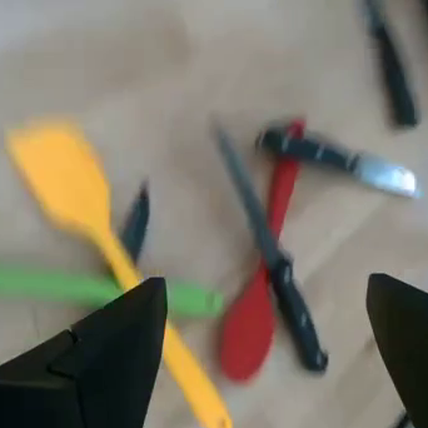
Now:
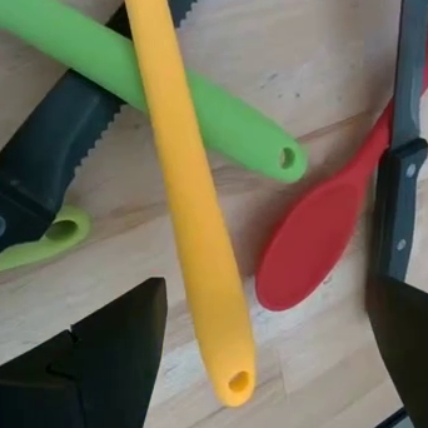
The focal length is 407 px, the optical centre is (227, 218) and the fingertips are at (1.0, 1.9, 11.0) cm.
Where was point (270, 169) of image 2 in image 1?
[198, 310]
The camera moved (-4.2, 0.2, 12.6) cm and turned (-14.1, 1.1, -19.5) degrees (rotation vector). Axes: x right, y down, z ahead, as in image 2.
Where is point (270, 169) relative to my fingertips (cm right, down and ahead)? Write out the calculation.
Same point in image 1: (198, 310)
Lens distortion: small
With the camera's turn undone = (198, 310) rotated by (14.1, -1.1, 19.5) degrees = (179, 194)
Disparity in x = 179 - 270 = -91 px
Pixels from centre = 179 - 227 = -48 px
Depth = (focal length * move right - pixels from centre * move ahead) / disparity = (407 * (-4.2) - (-48) * 12.6) / (-91) = (-1709.4 - (-604.8)) / (-91) = -1104.6 / (-91) = 12.1 cm
Right of the camera = (x - centre x) * depth / focal length = (270 - 227) * 12.1 / 407 = 1.3 cm
Down from the camera = (y - centre y) * depth / focal length = (169 - 218) * 12.1 / 407 = -1.5 cm
Offset = (right, down, depth) - fingertips = (1.3, -1.5, 12.1) - (1.0, 1.9, 11.0) = (0.3, -3.4, 1.1) cm
Is that point where the fingertips would close? no
